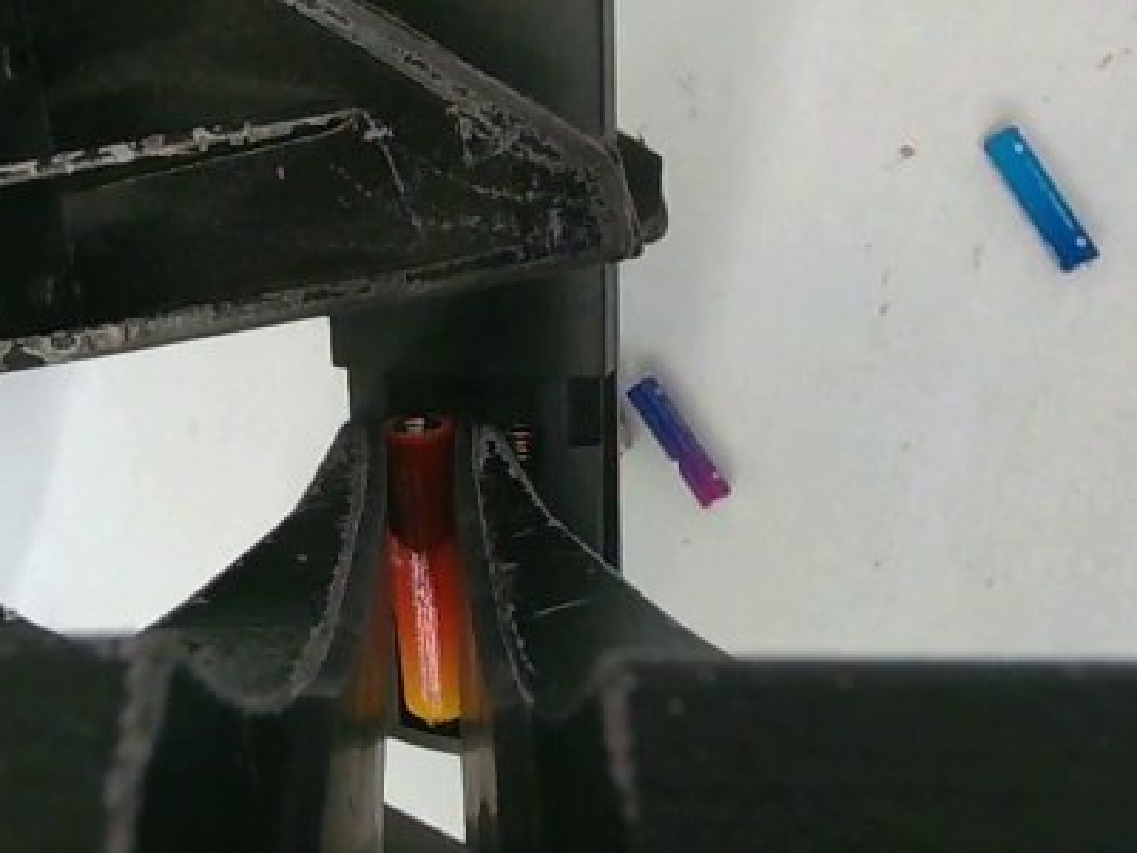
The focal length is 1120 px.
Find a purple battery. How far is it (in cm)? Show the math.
Location: (652, 399)
Edge pixels: (637, 382), (718, 499)
Apparent span = √((718 - 637)² + (499 - 382)²) = 142 px
Actual span ≈ 4.3 cm
Distance from the camera = focal length × actual span / apparent span = 1120 × 4.3 / 142 = 33.9 cm
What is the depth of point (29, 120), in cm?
14.7
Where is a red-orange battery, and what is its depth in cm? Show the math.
Location: (424, 541)
Edge pixels: (416, 416), (436, 722)
Apparent span = √((436 - 416)² + (722 - 416)²) = 307 px
Actual span ≈ 3.9 cm
Distance from the camera = focal length × actual span / apparent span = 1120 × 3.9 / 307 = 14.2 cm
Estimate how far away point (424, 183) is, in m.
0.135
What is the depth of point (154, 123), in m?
0.146
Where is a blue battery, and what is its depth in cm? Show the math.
Location: (1019, 166)
Edge pixels: (996, 131), (1082, 262)
Apparent span = √((1082 - 996)² + (262 - 131)²) = 157 px
Actual span ≈ 4.3 cm
Distance from the camera = focal length × actual span / apparent span = 1120 × 4.3 / 157 = 30.7 cm
